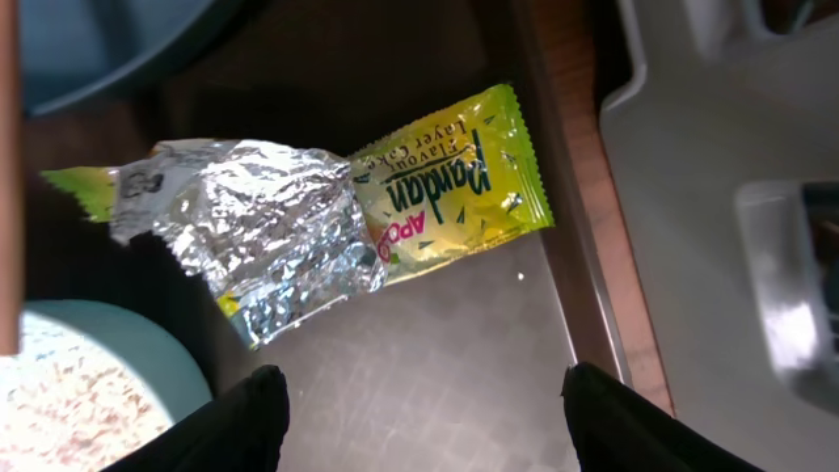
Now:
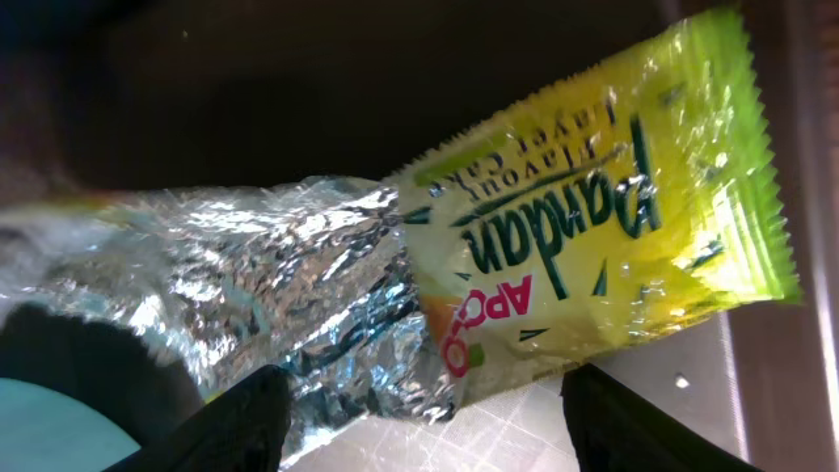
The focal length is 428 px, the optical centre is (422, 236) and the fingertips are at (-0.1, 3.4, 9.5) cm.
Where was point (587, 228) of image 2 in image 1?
[454, 188]
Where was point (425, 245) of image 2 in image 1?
[366, 195]
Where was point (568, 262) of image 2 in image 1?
[444, 205]
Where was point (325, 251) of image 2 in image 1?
[303, 203]
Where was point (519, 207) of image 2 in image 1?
[417, 175]
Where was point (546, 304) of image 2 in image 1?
[432, 227]
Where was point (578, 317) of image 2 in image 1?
[450, 234]
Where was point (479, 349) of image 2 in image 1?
[396, 256]
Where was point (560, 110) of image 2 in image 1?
[437, 125]
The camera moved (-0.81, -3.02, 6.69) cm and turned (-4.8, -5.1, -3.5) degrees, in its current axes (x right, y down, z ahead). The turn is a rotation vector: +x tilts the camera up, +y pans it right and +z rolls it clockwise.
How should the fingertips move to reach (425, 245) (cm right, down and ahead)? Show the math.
Same point in image 1: (366, 195)
Lens distortion: small
With the camera's turn undone = (366, 195) rotated by (4.8, 5.1, 3.5) degrees = (408, 157)
Disparity in y = 157 - 245 = -88 px
Pixels from centre = 157 - 236 = -79 px
Depth = (focal length × move down - pixels from centre × move ahead) / disparity = (428 × (-3.02) - (-79) × 6.69) / (-88) = (-1292.56 - (-528.51)) / (-88) = -764.05 / (-88) = 8.7 cm
Right of the camera = (x - centre x) × depth / focal length = (425 - 422) × 8.7 / 428 = 0.1 cm
Down from the camera = (y - centre y) × depth / focal length = (245 - 236) × 8.7 / 428 = 0.2 cm
Offset = (right, down, depth) - fingertips = (0.1, 0.2, 8.7) - (-0.1, 3.4, 9.5) = (0.2, -3.2, -0.8) cm
Would closing now pinch that exact spot? no
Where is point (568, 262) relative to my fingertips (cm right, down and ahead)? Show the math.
Same point in image 1: (444, 205)
Lens distortion: small
With the camera's turn undone = (444, 205) rotated by (4.8, 5.1, 3.5) degrees = (486, 171)
Disparity in y = 171 - 262 = -91 px
Pixels from centre = 171 - 236 = -65 px
Depth = (focal length × move down - pixels from centre × move ahead) / disparity = (428 × (-3.02) - (-65) × 6.69) / (-91) = (-1292.56 - (-434.85)) / (-91) = -857.71 / (-91) = 9.4 cm
Right of the camera = (x - centre x) × depth / focal length = (568 - 422) × 9.4 / 428 = 3.2 cm
Down from the camera = (y - centre y) × depth / focal length = (262 - 236) × 9.4 / 428 = 0.6 cm
Offset = (right, down, depth) - fingertips = (3.2, 0.6, 9.4) - (-0.1, 3.4, 9.5) = (3.3, -2.8, -0.1) cm
Would closing now pinch that exact spot? no
